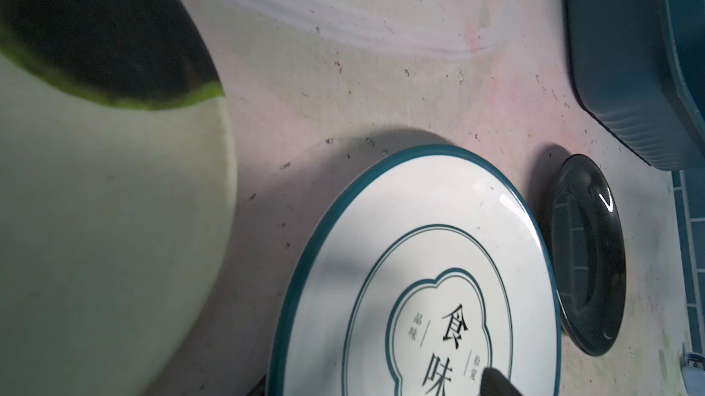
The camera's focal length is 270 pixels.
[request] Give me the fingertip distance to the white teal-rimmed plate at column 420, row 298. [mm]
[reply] ~41 millimetres.
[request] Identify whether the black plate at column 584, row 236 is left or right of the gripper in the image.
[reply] Right.
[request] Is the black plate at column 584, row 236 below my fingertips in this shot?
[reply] No.
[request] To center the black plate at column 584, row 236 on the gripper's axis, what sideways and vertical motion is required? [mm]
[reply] Right by 181 millimetres, down by 30 millimetres.
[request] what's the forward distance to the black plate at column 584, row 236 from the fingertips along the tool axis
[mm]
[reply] ~147 millimetres.
